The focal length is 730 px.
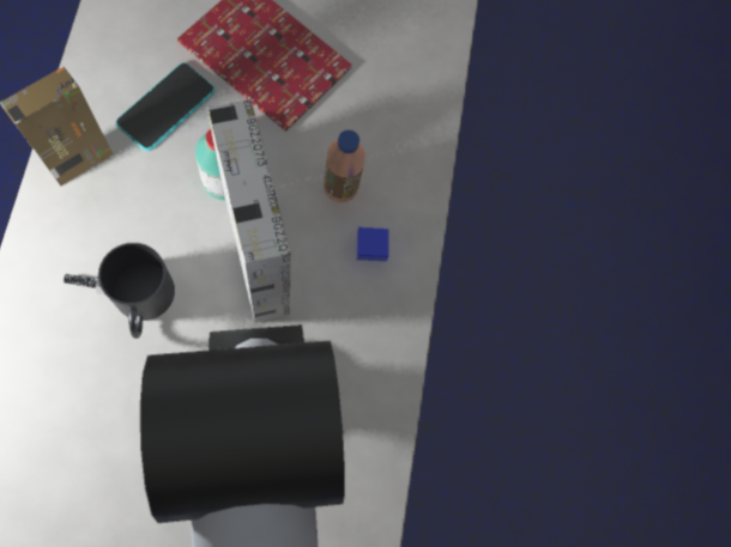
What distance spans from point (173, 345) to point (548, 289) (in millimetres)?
1188

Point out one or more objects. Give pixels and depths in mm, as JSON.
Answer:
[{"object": "box", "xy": [253, 208], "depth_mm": 831}, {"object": "phone", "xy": [164, 107], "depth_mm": 1157}, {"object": "bottle", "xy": [344, 166], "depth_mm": 1037}]

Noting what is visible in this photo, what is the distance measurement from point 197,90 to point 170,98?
44mm

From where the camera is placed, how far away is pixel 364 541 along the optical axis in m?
1.00

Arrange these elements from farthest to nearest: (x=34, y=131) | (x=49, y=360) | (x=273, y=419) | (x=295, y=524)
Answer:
(x=49, y=360), (x=34, y=131), (x=295, y=524), (x=273, y=419)

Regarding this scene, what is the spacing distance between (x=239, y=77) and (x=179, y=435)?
0.88 meters

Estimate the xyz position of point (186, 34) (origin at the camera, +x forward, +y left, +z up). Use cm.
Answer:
(119.8, 29.2, 38.9)

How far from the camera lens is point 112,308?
3.481 feet

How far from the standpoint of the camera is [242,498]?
42.7 cm

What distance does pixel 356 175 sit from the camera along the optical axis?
3.496 ft

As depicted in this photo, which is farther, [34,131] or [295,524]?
[34,131]

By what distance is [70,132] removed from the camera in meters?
1.01

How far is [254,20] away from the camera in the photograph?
1219 mm

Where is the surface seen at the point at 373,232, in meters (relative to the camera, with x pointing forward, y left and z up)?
(1.113, -0.012, 0.061)

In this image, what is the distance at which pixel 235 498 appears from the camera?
426 millimetres

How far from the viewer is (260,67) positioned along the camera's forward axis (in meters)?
1.19

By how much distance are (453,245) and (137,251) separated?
1.09m

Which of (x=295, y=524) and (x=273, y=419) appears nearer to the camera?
(x=273, y=419)
